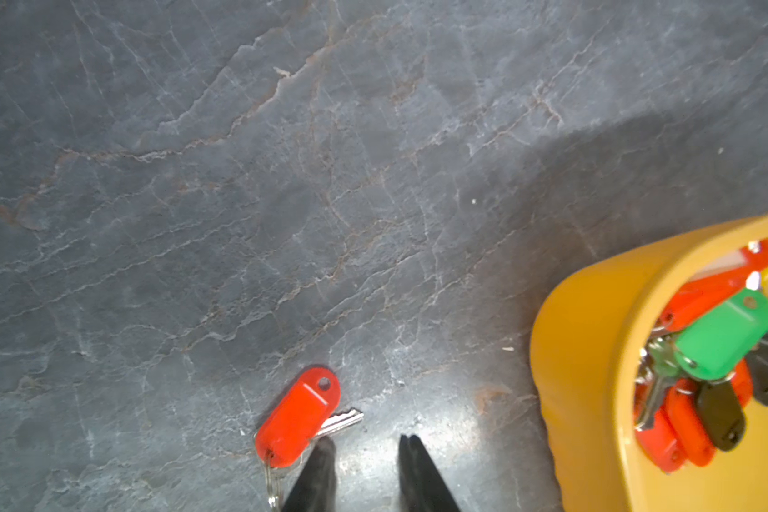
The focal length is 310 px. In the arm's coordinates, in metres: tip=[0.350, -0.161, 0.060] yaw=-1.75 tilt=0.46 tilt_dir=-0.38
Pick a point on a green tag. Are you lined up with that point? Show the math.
Green tag: at (725, 332)
Where the gripper would land: (356, 383)
Offset right in the picture ≈ 0.173 m
Offset up in the picture ≈ 0.024 m
Picture right, in the arm's axes = (cos(yaw), sin(yaw)) = (cos(-1.75), sin(-1.75)) = (-0.178, -0.984)
Picture up, in the arm's axes = (-sin(yaw), cos(yaw)) = (0.984, -0.178)
Move = offset right × picture right + offset up × picture up = 0.173 × (-0.178, -0.984) + 0.024 × (0.984, -0.178) = (-0.007, -0.175) m
New position = tip + move = (0.350, -0.161) + (-0.007, -0.175) = (0.343, -0.336) m
Distance to move = √((-0.007)² + (-0.175)²) = 0.175 m
Lined up (within 0.02 m)? 0.175 ≥ 0.02, so no
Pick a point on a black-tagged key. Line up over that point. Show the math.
Black-tagged key: at (720, 412)
Where the gripper would land: (356, 383)
Offset right in the picture ≈ 0.178 m
Offset up in the picture ≈ -0.013 m
Picture right, in the arm's axes = (cos(yaw), sin(yaw)) = (cos(-1.75), sin(-1.75)) = (-0.178, -0.984)
Picture up, in the arm's axes = (-sin(yaw), cos(yaw)) = (0.984, -0.178)
Move = offset right × picture right + offset up × picture up = 0.178 × (-0.178, -0.984) + (-0.013) × (0.984, -0.178) = (-0.044, -0.173) m
New position = tip + move = (0.350, -0.161) + (-0.044, -0.173) = (0.306, -0.334) m
Distance to move = √((-0.044)² + (-0.173)²) = 0.179 m
Lined up already (within 0.02 m)? 0.179 ≥ 0.02, so no
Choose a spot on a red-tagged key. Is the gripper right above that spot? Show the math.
Red-tagged key: at (310, 402)
Where the gripper would land: (356, 383)
Offset right in the picture ≈ -0.021 m
Offset up in the picture ≈ -0.006 m
Picture right, in the arm's axes = (cos(yaw), sin(yaw)) = (cos(-1.75), sin(-1.75)) = (-0.178, -0.984)
Picture up, in the arm's axes = (-sin(yaw), cos(yaw)) = (0.984, -0.178)
Move = offset right × picture right + offset up × picture up = -0.021 × (-0.178, -0.984) + (-0.006) × (0.984, -0.178) = (-0.002, 0.022) m
New position = tip + move = (0.350, -0.161) + (-0.002, 0.022) = (0.348, -0.139) m
Distance to move = √((-0.002)² + 0.022²) = 0.022 m
Lined up (within 0.02 m)? 0.022 ≥ 0.02, so no
